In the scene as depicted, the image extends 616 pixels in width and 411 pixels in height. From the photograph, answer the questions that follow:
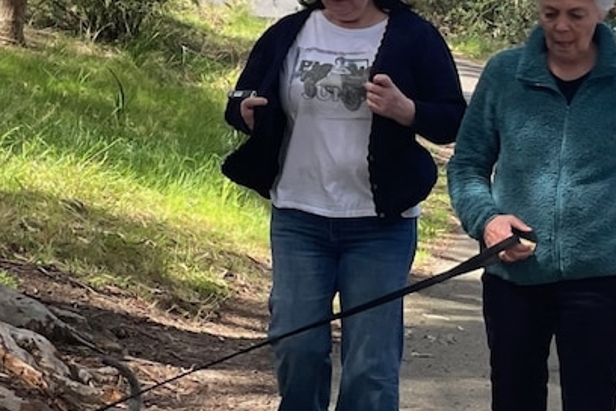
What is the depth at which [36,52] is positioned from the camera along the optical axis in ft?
47.1

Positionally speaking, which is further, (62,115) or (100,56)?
(100,56)

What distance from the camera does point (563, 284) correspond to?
394 centimetres

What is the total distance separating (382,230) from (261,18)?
812 inches

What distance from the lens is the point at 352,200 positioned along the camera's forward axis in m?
4.48

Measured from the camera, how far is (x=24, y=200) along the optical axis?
8.55 metres

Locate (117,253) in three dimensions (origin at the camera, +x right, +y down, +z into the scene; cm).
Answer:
(-109, 27, 818)

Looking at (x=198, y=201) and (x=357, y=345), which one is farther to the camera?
(x=198, y=201)

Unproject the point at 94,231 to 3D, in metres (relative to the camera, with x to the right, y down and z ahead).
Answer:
(-1.24, 0.15, 8.33)

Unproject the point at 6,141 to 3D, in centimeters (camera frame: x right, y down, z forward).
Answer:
(-213, -45, 1022)

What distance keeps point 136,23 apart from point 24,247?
8.74 metres

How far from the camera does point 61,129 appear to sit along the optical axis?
11.1 metres

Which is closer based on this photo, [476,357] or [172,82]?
[476,357]

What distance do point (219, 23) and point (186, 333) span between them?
14.7 m

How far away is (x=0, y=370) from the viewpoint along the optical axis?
5.56 metres

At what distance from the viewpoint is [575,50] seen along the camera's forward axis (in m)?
3.93

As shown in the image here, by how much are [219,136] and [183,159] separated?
1.38 metres

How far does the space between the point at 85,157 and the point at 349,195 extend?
20.0 ft

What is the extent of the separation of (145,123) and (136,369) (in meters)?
6.22

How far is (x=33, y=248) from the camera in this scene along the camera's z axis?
7988 millimetres

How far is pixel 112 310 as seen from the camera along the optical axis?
720 cm

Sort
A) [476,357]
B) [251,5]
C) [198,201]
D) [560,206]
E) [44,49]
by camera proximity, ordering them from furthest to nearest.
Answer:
[251,5] > [44,49] > [198,201] > [476,357] > [560,206]

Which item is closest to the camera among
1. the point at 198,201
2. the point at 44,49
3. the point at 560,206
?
the point at 560,206
